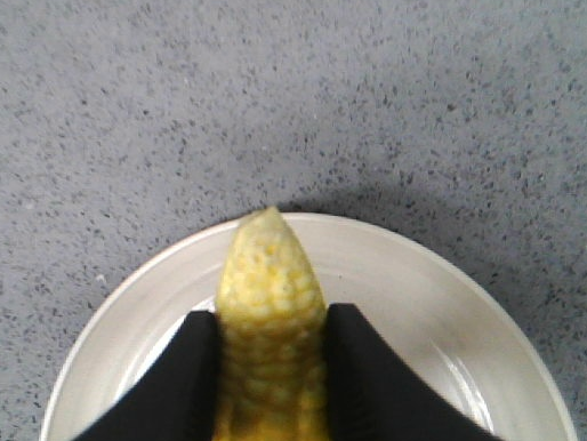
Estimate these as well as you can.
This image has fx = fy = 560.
Operator: Is the cob at pixel <271, 295> in front of the plate at pixel <135, 295>, as seen from the camera?
(A) Yes (B) No
Robot: (A) Yes
Operator: please estimate depth for the point at <159, 439>
(A) 0.10 m (B) 0.07 m
Robot: (B) 0.07 m
Operator: What is the depth value of the point at <579, 82>?
(A) 0.54 m (B) 0.25 m
Robot: (B) 0.25 m
